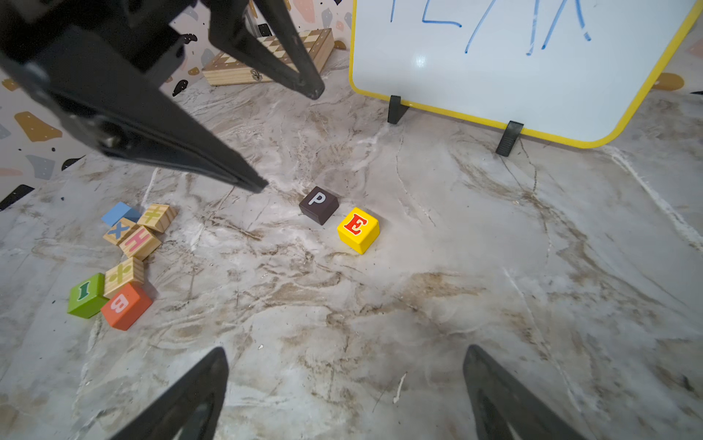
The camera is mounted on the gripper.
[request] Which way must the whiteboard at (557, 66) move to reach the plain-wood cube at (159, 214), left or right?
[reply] left
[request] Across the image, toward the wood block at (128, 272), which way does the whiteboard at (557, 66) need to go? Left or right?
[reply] left
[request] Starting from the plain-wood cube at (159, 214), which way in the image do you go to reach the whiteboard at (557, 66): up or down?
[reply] up
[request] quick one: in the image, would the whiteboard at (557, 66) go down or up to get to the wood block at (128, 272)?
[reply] down
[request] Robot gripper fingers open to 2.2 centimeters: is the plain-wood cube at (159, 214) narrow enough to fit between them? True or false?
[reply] false
